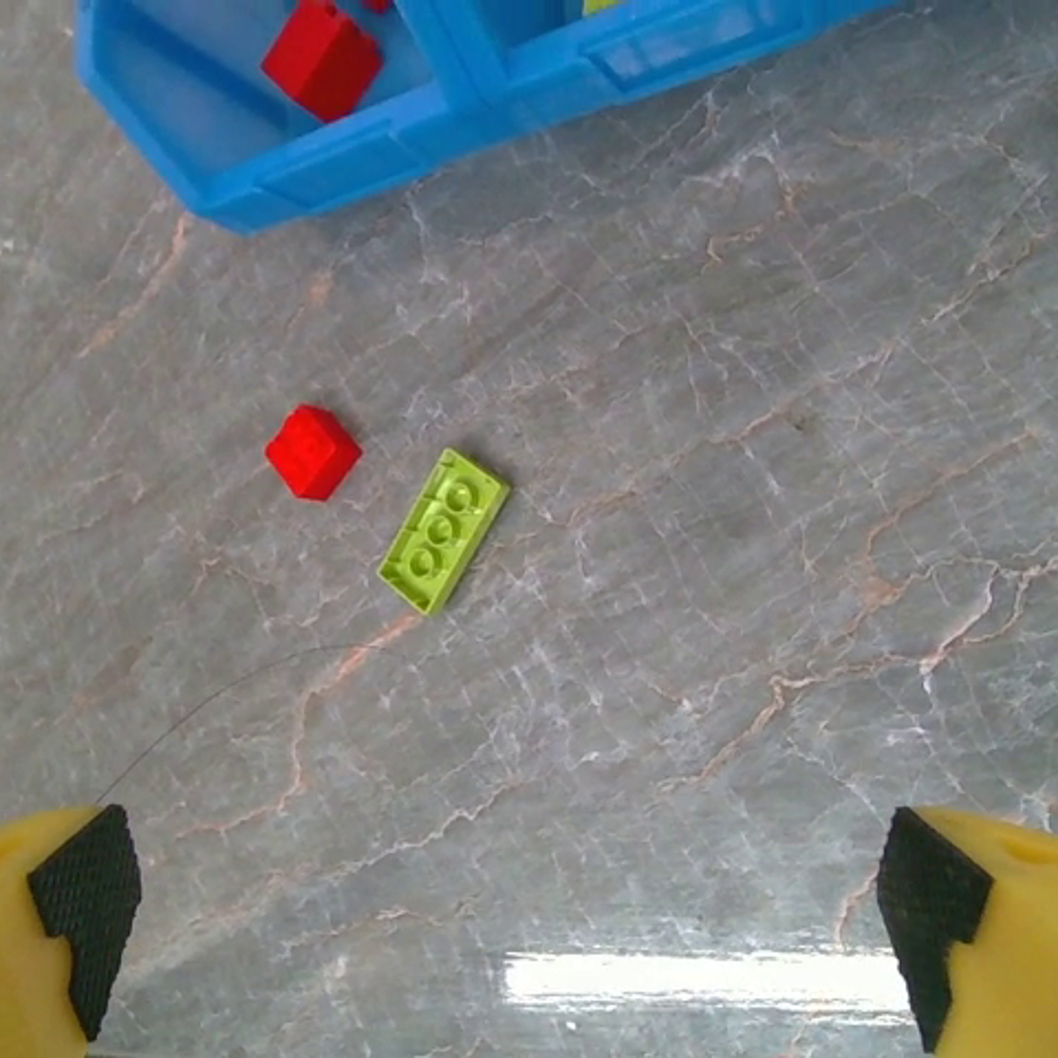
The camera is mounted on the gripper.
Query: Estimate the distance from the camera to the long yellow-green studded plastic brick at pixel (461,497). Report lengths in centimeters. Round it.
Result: 36 cm
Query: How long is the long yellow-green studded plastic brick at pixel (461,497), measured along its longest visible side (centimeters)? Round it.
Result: 6 cm
